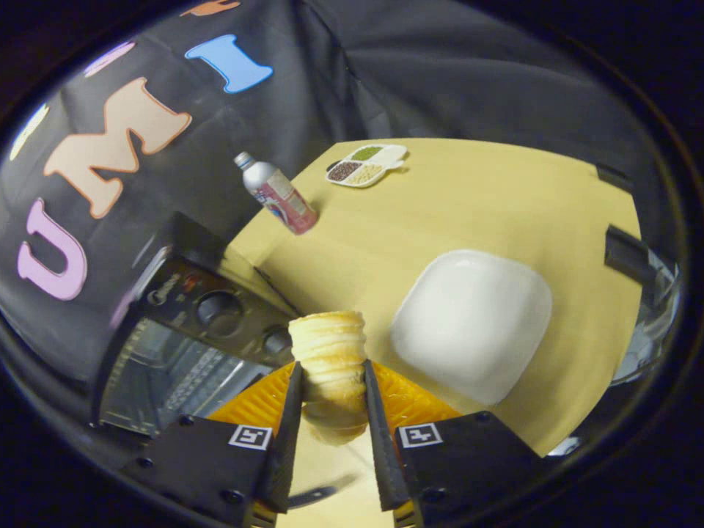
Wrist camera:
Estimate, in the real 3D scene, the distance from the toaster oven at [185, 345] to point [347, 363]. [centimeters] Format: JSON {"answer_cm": 36}
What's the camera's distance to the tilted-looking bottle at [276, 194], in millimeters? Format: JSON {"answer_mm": 370}
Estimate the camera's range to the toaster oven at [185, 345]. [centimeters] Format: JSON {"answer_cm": 32}
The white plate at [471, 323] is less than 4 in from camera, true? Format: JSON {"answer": false}
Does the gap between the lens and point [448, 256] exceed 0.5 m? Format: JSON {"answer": false}
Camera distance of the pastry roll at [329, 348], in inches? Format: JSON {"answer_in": 5}
